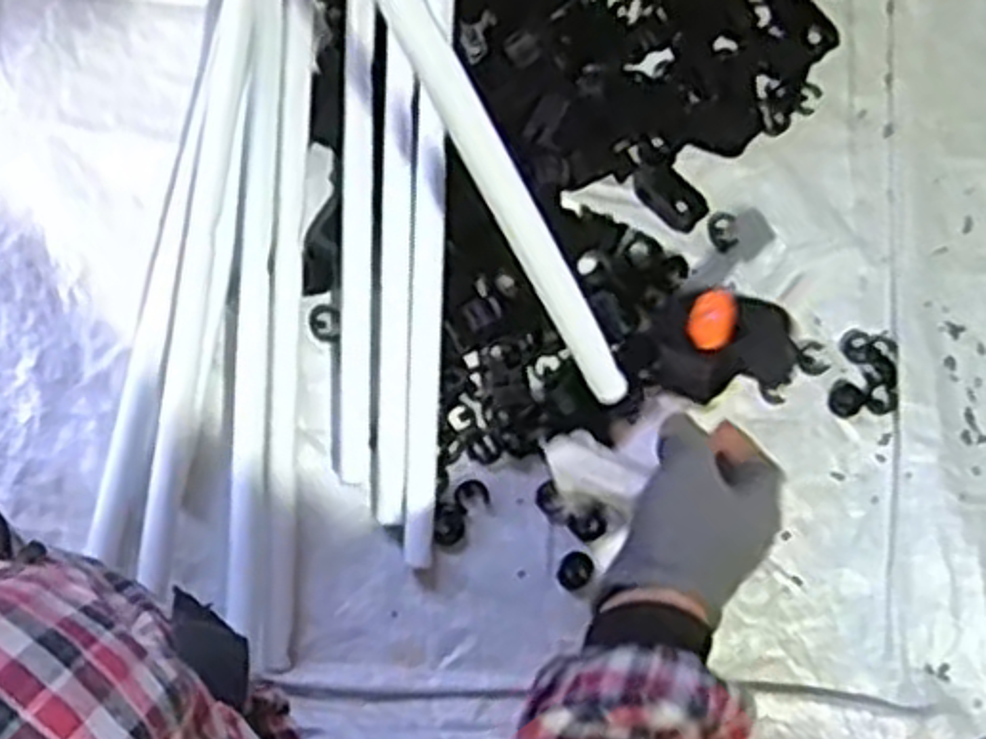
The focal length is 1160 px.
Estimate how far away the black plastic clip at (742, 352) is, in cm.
58.6
